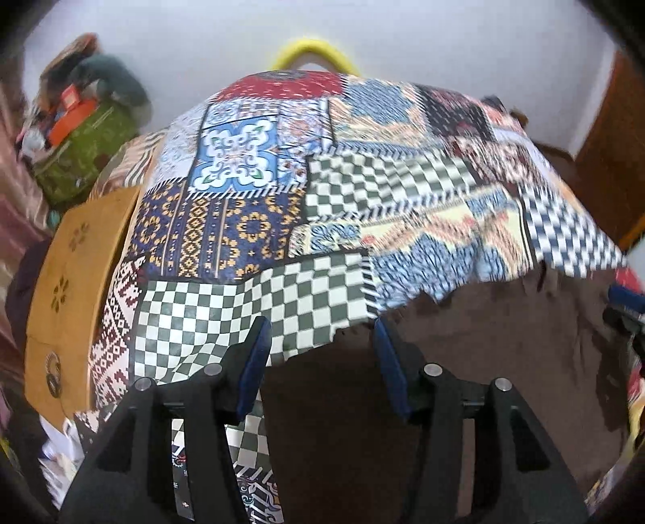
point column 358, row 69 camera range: 929 mm
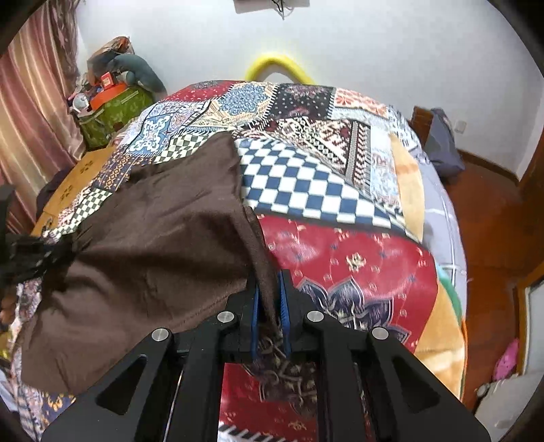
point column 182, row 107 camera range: 492 mm
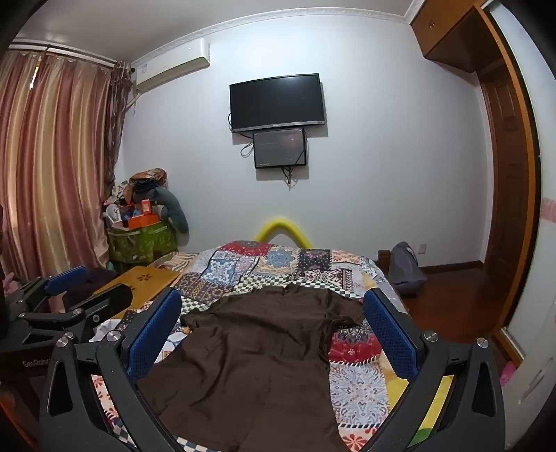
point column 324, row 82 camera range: 1397 mm
